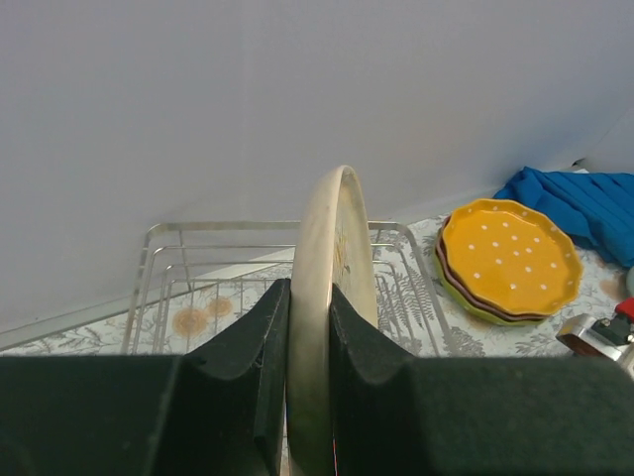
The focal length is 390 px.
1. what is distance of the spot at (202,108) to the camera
~35.5 centimeters
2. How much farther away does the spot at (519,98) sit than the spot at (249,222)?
~8.8 centimeters
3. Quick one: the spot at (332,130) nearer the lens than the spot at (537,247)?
yes
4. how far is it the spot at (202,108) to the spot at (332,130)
~15.7 centimeters
